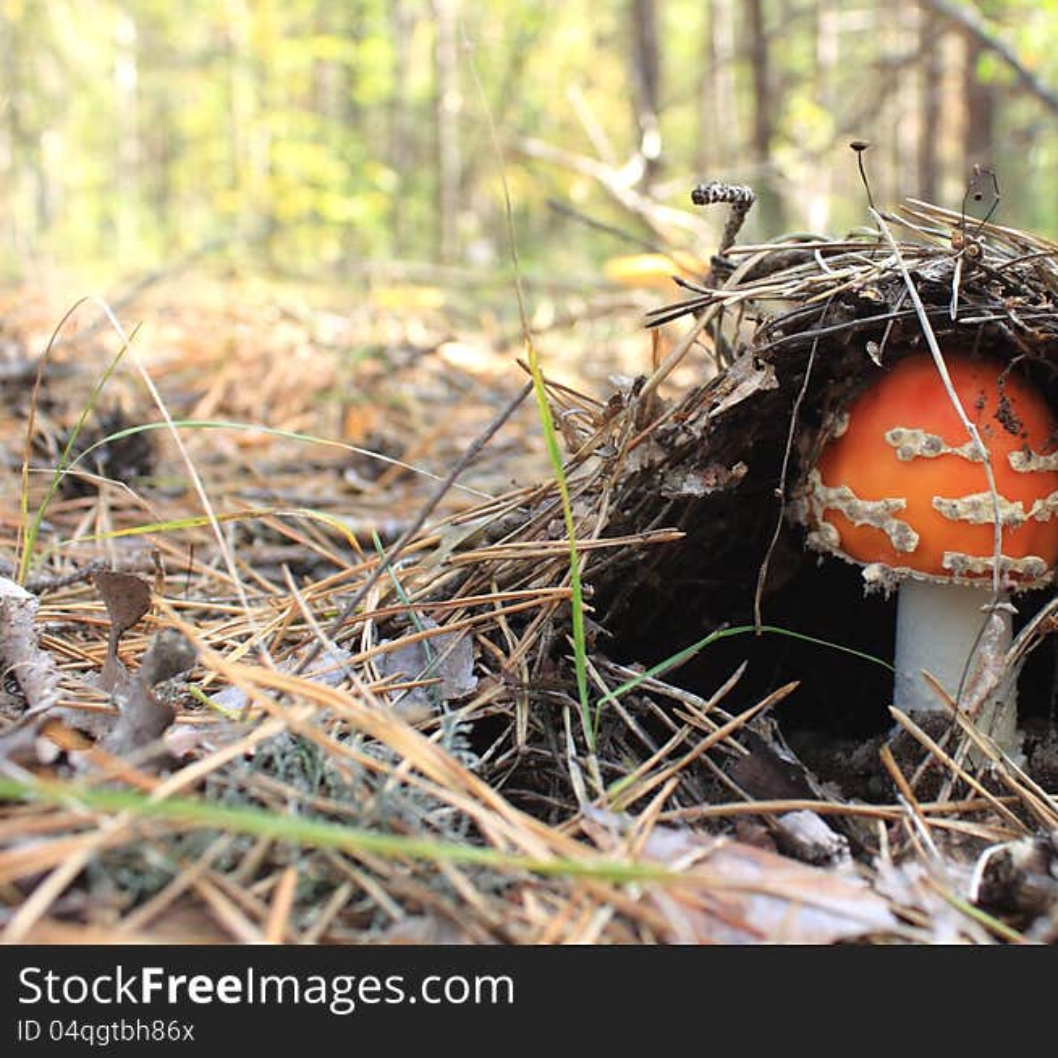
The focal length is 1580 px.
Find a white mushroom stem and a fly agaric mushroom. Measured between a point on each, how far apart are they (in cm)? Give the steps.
White mushroom stem: pixel (948, 654), depth ≈ 39.3 cm
Fly agaric mushroom: pixel (945, 512), depth ≈ 35.8 cm
Gap in the image plane ≈ 3.5 cm
Depth gap = 39.3 - 35.8 = 3.5 cm
Straight-line distance = sqrt(gap in the image plane^2 + depth gap^2) = sqrt(3.5^2 + 3.5^2) = 4.9 cm
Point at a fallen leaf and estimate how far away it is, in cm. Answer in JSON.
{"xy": [120, 617], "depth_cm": 33.9}
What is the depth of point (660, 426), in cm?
36.0
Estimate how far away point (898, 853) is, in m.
0.321
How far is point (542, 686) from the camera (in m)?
0.349
